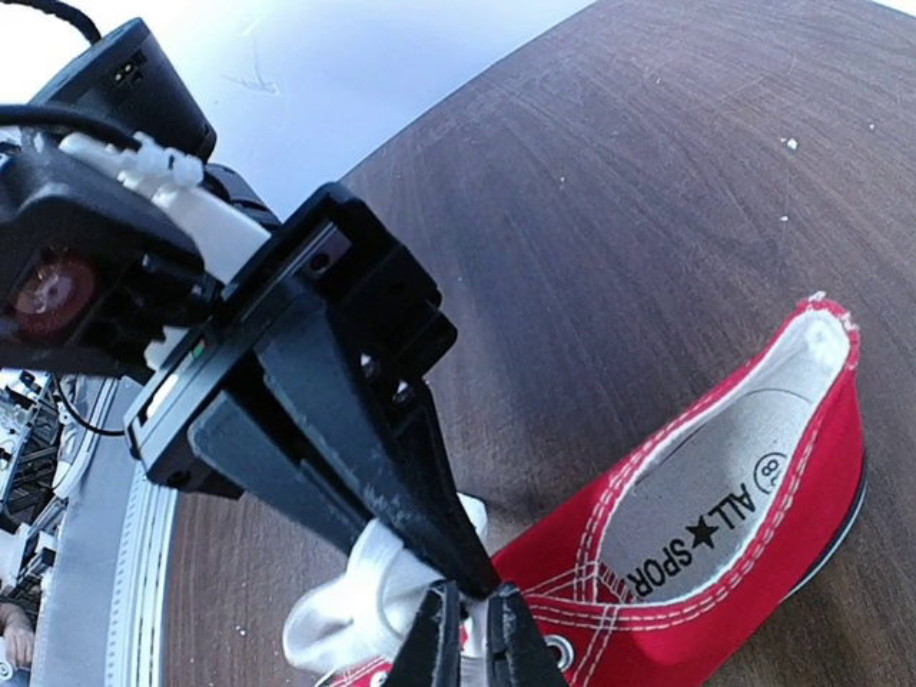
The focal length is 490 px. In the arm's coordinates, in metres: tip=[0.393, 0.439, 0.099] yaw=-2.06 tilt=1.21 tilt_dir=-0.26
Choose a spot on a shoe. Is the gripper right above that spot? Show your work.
Shoe: pixel (653, 573)
Spot straight below the gripper: (477, 602)
Offset right in the picture ~ 0.026 m
Offset up in the picture ~ 0.013 m
Picture right, in the arm's axes = (cos(yaw), sin(yaw)) = (cos(-2.06), sin(-2.06)) = (-0.470, -0.883)
Picture up, in the arm's axes = (-sin(yaw), cos(yaw)) = (0.883, -0.470)
Move = offset right * picture right + offset up * picture up = 0.026 * (-0.470, -0.883) + 0.013 * (0.883, -0.470) = (-0.001, -0.029) m
Goal = tip + move = (0.393, 0.439) + (-0.001, -0.029) = (0.392, 0.410) m
Length of the move = sqrt((-0.001)**2 + (-0.029)**2) = 0.029 m
Lined up (within 0.02 m)? 0.029 >= 0.02, so no
